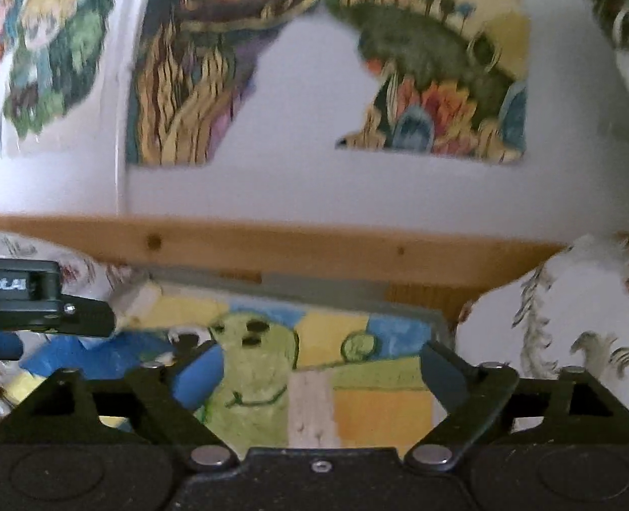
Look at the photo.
dist the spot at [473, 221] to the spot at [32, 171]? Use inches. Answer in JSON. -> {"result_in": 27.0}
Quick one: the spot at [82, 306] or the spot at [188, 292], which is farther out from the camera? Answer in JSON. -> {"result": "spot at [188, 292]"}
What's the range from the camera to the spot at [459, 112]? Use inches. Answer in JSON. -> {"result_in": 16.4}
depth of the spot at [299, 206]
Use inches. Answer in JSON. -> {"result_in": 18.3}
Camera-to-spot at [32, 171] range? Use inches. Answer in JSON. -> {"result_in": 19.5}
How much is the distance from the spot at [459, 112] to the spot at [82, 306]? Use inches. Answer in JSON. -> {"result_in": 17.3}
distance from camera to the spot at [444, 192]? Use inches. Answer in JSON. -> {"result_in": 17.3}
